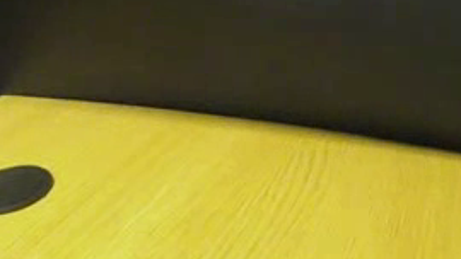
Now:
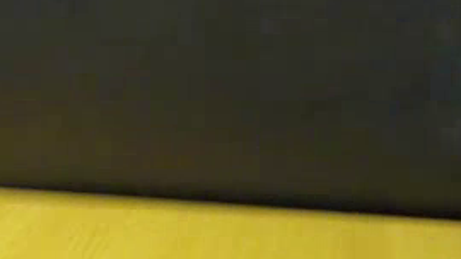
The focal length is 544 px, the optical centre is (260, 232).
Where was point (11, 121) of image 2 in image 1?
[231, 39]
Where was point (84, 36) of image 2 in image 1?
out of view
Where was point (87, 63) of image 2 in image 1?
out of view
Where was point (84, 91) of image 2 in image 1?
[326, 13]
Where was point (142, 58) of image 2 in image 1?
out of view
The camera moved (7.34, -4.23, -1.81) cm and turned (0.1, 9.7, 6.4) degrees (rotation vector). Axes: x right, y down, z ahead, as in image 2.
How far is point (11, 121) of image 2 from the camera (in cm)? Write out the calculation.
In image 1: (231, 39)
Lens distortion: too large to triangulate
Estimated depth ≈ 30.4 cm
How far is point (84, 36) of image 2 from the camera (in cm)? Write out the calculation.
In image 1: out of view, so can't triangulate
Estimated depth ≈ 26.3 cm
